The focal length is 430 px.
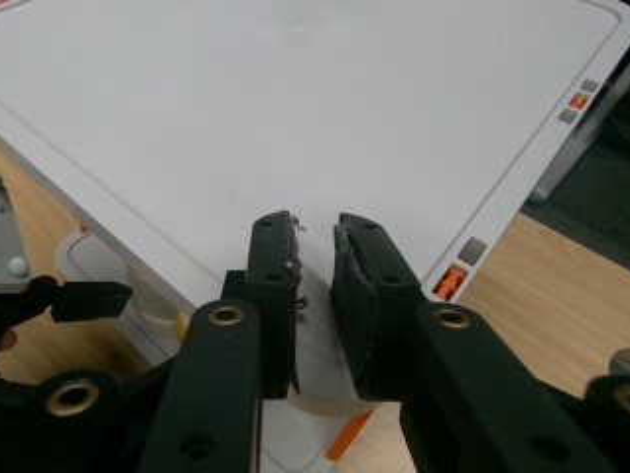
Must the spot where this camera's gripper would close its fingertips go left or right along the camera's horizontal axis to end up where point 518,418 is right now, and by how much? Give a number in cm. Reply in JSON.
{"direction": "right", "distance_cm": 2.4}

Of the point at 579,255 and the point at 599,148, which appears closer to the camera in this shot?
the point at 579,255

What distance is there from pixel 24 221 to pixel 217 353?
32.6 cm

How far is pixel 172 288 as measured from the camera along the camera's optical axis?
0.105 metres

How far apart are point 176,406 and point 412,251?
84mm

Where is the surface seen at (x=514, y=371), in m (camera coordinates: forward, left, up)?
(0.059, -0.026, -0.018)

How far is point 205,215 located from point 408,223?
0.058 meters

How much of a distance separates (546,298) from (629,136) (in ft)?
4.698

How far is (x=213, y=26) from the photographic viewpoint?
180mm

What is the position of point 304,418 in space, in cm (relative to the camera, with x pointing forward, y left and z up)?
(23.9, 0.7, -10.2)

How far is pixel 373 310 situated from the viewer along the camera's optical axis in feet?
0.242

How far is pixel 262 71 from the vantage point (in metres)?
0.165

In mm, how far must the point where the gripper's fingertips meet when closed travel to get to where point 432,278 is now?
32

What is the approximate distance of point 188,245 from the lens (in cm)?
11.3

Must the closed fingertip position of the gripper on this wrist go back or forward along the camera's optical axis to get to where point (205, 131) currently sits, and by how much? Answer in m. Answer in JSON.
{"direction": "forward", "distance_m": 0.028}

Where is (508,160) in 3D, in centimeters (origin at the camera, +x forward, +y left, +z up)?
(14.7, -6.4, 2.5)

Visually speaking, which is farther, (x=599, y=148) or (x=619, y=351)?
(x=599, y=148)

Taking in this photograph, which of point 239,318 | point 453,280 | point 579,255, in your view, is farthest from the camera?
point 579,255

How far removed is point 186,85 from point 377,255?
0.111 m

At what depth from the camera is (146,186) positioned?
0.406 ft

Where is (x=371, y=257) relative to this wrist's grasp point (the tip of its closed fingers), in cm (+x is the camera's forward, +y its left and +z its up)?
(-3.1, -1.1, 0.5)

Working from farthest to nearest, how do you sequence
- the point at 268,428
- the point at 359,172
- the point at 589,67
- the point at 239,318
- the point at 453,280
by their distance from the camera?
the point at 268,428, the point at 589,67, the point at 359,172, the point at 453,280, the point at 239,318

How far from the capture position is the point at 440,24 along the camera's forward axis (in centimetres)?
19.9

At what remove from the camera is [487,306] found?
1.010 ft

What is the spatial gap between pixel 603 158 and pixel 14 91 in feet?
5.149

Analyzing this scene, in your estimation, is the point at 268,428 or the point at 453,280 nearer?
the point at 453,280

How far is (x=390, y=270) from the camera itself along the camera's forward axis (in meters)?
0.077
